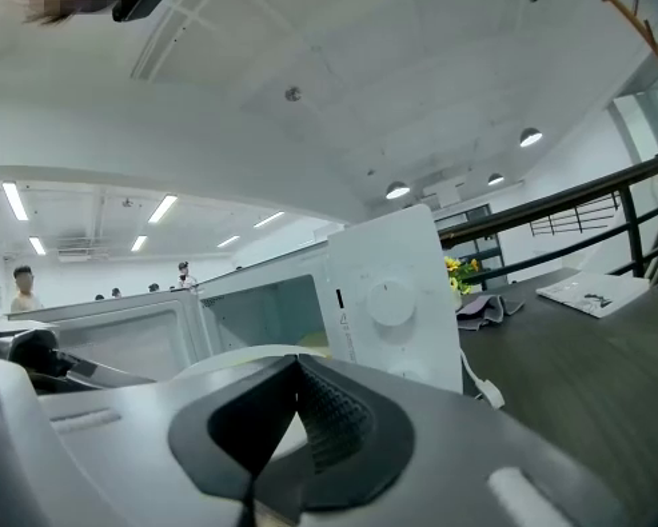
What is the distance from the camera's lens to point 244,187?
7.710 feet

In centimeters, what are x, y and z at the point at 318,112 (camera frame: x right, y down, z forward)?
(-10.8, -239.5, 275.5)

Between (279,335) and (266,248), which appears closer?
(279,335)

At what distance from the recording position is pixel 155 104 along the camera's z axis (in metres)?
1.305

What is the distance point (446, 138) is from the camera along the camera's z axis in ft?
12.688

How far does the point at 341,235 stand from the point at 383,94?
375.4cm

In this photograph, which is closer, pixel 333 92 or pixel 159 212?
pixel 333 92

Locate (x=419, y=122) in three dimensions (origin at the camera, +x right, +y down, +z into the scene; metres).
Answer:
(1.847, -2.723, 3.355)

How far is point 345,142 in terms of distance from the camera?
353.3 cm

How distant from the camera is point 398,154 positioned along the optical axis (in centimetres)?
418.7

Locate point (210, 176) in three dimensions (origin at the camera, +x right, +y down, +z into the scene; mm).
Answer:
(-1323, -992, 1926)

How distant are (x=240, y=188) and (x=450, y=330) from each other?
265.4 cm

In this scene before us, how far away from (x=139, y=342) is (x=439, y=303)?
0.449 meters

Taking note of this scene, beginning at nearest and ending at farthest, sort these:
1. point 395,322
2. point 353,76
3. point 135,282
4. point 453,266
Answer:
point 395,322 < point 453,266 < point 353,76 < point 135,282

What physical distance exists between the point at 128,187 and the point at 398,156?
194.06 inches

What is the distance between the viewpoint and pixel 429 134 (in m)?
3.709

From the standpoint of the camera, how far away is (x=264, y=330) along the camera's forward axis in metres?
0.524

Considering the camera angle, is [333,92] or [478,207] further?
[478,207]

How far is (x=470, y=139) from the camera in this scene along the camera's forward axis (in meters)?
3.971

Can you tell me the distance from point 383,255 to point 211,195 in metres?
2.441

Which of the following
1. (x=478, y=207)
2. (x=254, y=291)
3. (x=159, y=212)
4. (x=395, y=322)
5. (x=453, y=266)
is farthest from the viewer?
(x=478, y=207)

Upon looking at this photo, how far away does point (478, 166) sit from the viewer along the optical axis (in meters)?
4.867

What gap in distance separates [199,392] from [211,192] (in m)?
2.448
